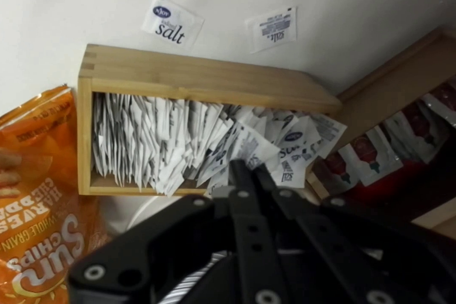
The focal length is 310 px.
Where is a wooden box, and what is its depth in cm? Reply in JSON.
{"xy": [123, 70], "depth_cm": 19.1}
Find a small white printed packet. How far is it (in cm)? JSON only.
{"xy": [270, 27], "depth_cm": 23.7}
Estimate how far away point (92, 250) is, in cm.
26.1
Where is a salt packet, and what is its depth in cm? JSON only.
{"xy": [172, 23], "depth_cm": 22.2}
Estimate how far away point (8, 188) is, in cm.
20.2
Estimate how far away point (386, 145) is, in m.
0.28
